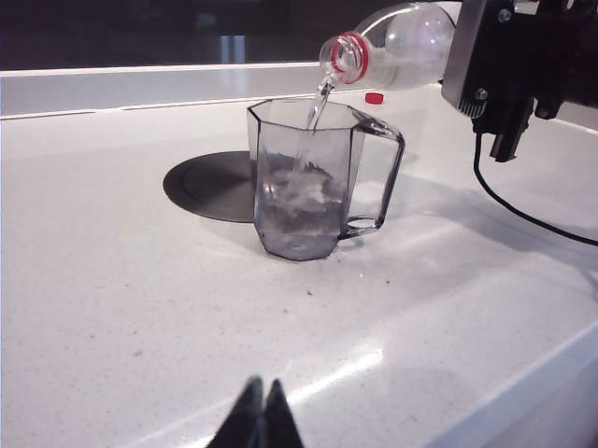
When the bottle at 402,43 and the mug at 304,187 are compared by distance to the fingertips, the closer is the mug.
